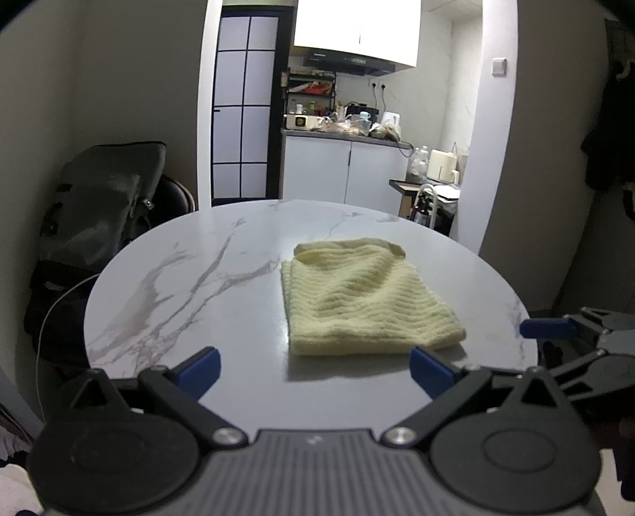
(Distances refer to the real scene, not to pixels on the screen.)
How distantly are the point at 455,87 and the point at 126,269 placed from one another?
2972 millimetres

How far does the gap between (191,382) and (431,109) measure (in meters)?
3.012

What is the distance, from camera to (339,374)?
0.711 feet

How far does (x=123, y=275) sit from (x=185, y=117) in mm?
667

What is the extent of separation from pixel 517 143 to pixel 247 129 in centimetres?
211.5

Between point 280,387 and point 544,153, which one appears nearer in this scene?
point 280,387

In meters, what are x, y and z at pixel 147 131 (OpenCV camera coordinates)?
(-0.517, -0.461, 0.720)

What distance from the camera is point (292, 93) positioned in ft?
6.743

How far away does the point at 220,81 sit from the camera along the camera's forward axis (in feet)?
6.537

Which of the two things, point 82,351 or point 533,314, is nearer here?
point 82,351

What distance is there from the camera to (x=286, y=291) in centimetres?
29.8

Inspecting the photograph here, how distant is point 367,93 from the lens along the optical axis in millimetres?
2178

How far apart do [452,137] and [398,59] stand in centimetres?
93.0

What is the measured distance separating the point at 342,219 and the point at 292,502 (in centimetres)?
51.3

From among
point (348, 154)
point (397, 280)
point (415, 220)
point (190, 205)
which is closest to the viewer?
point (397, 280)

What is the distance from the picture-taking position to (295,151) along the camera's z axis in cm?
194.7

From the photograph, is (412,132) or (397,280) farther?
(412,132)

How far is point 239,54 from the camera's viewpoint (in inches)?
74.33

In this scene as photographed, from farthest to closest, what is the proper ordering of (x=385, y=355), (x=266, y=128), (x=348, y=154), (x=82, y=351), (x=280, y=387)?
(x=266, y=128), (x=348, y=154), (x=82, y=351), (x=385, y=355), (x=280, y=387)

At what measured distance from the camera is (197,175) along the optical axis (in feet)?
2.773

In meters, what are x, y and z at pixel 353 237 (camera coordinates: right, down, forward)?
(0.061, -0.068, 0.457)

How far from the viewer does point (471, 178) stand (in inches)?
45.98

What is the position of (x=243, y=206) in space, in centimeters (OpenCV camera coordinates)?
(-13.7, -14.3, 54.3)
